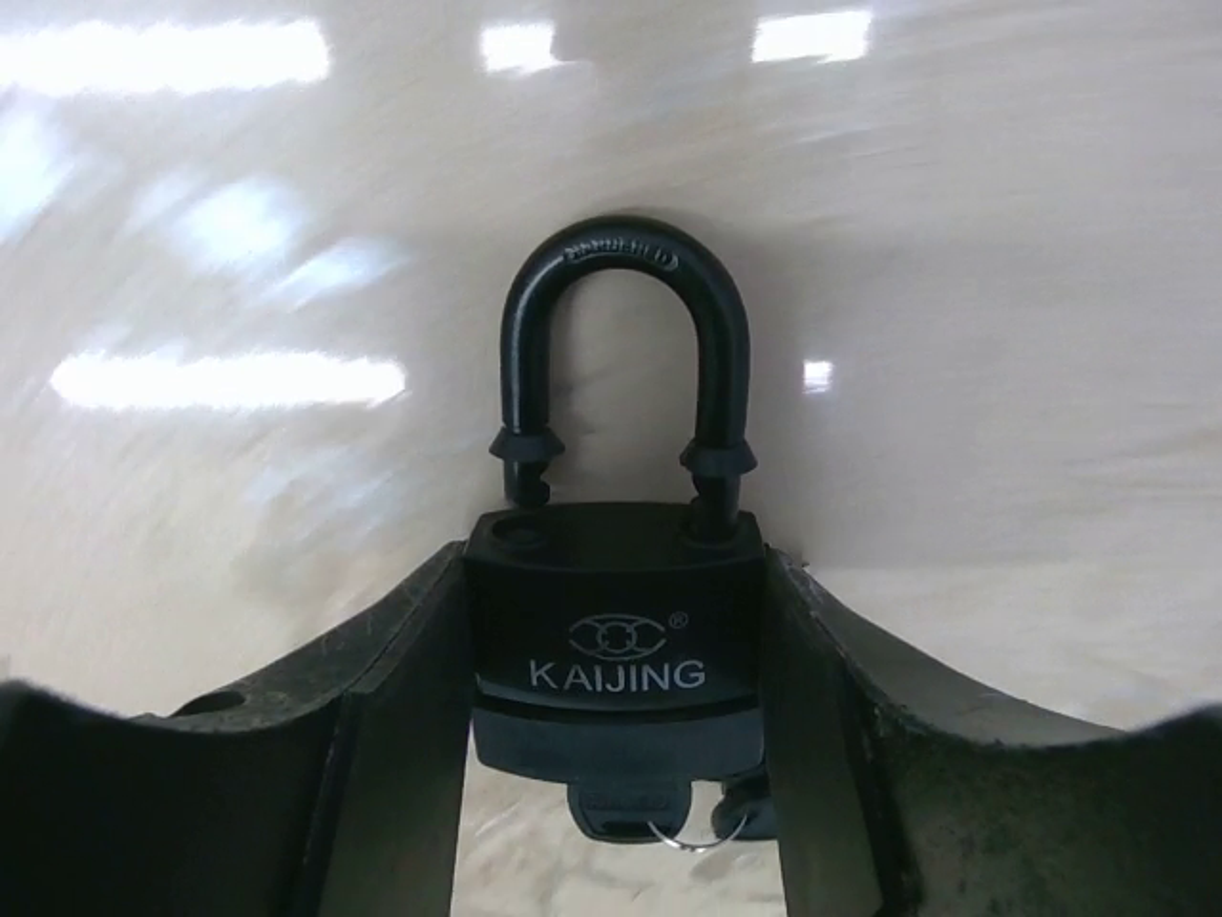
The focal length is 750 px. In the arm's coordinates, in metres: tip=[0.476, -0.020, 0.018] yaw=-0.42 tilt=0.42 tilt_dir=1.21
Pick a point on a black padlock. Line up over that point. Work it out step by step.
Black padlock: pixel (615, 633)
Where the gripper would land: (619, 560)
Gap right in the picture ≈ 0.001 m
Gap up in the picture ≈ 0.000 m
Picture right, in the arm's axes = (cos(yaw), sin(yaw)) = (cos(-0.42), sin(-0.42)) = (0.913, -0.408)
Picture up, in the arm's axes = (-sin(yaw), cos(yaw)) = (0.408, 0.913)
Move = gap right * picture right + gap up * picture up = 0.001 * (0.913, -0.408) + 0.000 * (0.408, 0.913) = (0.001, 0.000) m
Target = tip + move = (0.476, -0.020) + (0.001, 0.000) = (0.477, -0.020) m
Length of the move = sqrt(0.001^2 + 0.000^2) = 0.001 m
Lined up already (within 0.02 m)? 0.001 < 0.02, so yes
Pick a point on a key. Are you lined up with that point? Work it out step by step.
Key: pixel (640, 820)
Where the gripper would land: (619, 560)
Gap right in the picture ≈ 0.005 m
Gap up in the picture ≈ -0.048 m
Picture right, in the arm's axes = (cos(yaw), sin(yaw)) = (cos(-0.42), sin(-0.42)) = (0.913, -0.408)
Picture up, in the arm's axes = (-sin(yaw), cos(yaw)) = (0.408, 0.913)
Move = gap right * picture right + gap up * picture up = 0.005 * (0.913, -0.408) + (-0.048) * (0.408, 0.913) = (-0.015, -0.046) m
Target = tip + move = (0.476, -0.020) + (-0.015, -0.046) = (0.461, -0.066) m
Length of the move = sqrt((-0.015)^2 + (-0.046)^2) = 0.048 m
Lined up (within 0.02 m)? 0.048 >= 0.02, so no
